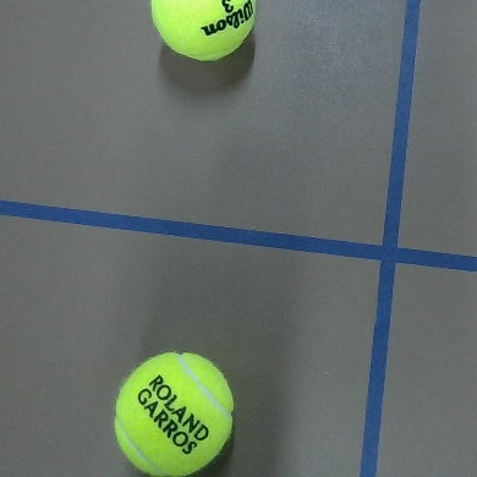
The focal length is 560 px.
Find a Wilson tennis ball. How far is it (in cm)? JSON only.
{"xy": [204, 6], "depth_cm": 35.2}
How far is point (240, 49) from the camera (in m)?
0.412
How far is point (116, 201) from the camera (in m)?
0.397
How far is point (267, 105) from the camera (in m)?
0.404
